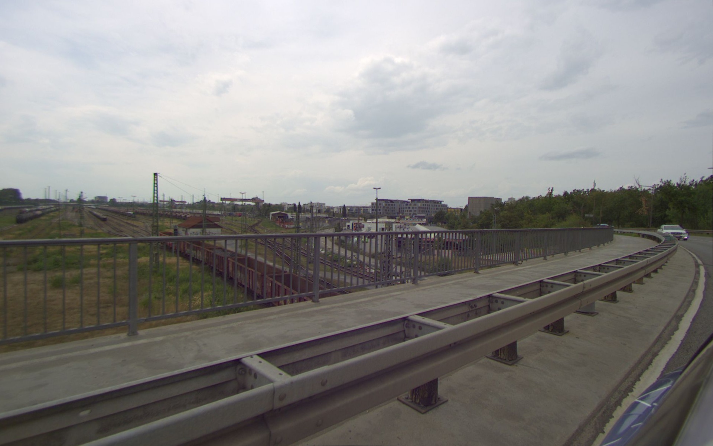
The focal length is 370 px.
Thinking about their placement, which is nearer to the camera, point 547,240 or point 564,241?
point 547,240

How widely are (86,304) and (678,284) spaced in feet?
146

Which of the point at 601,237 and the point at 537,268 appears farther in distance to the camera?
the point at 601,237

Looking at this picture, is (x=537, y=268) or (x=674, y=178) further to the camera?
(x=674, y=178)

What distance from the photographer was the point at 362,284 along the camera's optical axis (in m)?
50.1

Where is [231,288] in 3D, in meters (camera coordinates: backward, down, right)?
(-46.22, 8.39, -15.08)

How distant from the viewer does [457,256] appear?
794 cm

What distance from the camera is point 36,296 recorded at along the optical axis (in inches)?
1547

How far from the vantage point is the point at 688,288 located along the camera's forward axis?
7736 millimetres

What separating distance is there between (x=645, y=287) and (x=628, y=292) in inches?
39.5

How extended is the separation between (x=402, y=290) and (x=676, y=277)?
3132 cm

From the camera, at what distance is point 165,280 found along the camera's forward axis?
46.6 metres

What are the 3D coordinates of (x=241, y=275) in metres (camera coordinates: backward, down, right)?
(-44.60, 6.59, -13.31)

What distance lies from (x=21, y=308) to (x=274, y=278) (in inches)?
923

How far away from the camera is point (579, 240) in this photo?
1472 cm

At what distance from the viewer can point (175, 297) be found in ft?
132

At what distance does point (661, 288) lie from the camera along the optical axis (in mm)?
7405

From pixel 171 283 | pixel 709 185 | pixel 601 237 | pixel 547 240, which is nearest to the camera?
pixel 547 240

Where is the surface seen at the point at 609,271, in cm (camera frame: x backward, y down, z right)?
(-521, 72, 364)

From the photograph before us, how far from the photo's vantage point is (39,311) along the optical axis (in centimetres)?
3399

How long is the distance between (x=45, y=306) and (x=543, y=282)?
44436 millimetres

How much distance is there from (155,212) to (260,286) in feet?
78.4

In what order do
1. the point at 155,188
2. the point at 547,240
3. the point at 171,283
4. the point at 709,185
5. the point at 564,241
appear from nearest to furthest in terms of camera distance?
the point at 547,240, the point at 564,241, the point at 171,283, the point at 155,188, the point at 709,185
